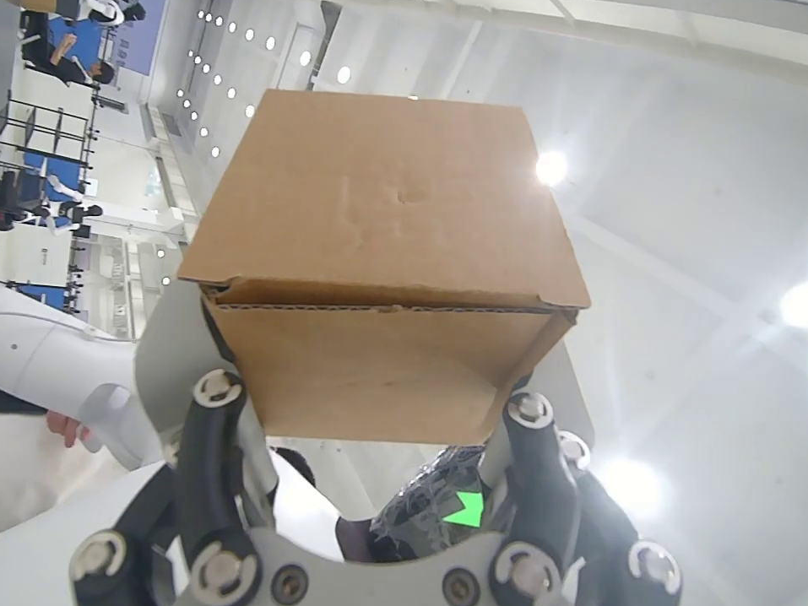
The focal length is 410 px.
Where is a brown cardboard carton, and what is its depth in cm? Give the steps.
Location: (382, 261)
Endpoints: (186, 255), (584, 283)
Span in pixels = √((584 - 186)² + (283 - 255)²) = 399 px
Real span ≈ 8.1 cm
Distance from the camera = focal length · real span / span in pixels = 410 · 8.1 / 399 = 8.3 cm
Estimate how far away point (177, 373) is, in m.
0.09
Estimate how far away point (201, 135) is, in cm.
736.2
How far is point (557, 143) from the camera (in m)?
4.85
